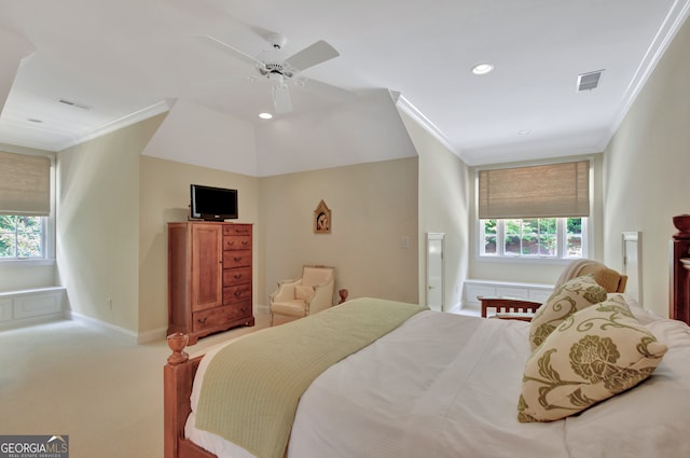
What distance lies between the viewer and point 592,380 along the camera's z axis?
0.97 metres

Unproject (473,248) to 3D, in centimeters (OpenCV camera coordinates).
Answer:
(236, 36, 579)

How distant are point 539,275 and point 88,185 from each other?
7119mm

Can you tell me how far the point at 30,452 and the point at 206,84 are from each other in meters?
3.14

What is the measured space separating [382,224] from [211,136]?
2554 mm

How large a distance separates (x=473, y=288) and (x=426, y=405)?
4.79 m

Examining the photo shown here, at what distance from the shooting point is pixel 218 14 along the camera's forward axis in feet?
6.89

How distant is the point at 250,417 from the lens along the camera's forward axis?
131 centimetres

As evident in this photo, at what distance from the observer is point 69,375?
2.99m

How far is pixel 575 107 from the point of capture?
11.6 ft

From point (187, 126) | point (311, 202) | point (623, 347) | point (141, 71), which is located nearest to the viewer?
point (623, 347)

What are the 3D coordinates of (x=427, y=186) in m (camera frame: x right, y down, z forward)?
(1.08, -0.55, 4.12)

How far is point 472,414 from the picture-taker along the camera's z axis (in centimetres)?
106

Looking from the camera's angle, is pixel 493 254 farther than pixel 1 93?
Yes

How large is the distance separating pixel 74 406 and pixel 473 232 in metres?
5.72

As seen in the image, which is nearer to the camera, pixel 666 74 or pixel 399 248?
pixel 666 74

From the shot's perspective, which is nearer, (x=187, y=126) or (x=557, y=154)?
(x=187, y=126)

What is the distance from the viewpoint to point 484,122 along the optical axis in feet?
13.2

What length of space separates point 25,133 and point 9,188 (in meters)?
0.90

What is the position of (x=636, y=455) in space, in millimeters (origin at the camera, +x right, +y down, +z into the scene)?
(718, 557, 777)

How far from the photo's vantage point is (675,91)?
80.5 inches

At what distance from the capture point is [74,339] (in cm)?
397

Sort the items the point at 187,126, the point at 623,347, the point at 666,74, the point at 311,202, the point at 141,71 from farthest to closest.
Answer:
1. the point at 311,202
2. the point at 187,126
3. the point at 141,71
4. the point at 666,74
5. the point at 623,347
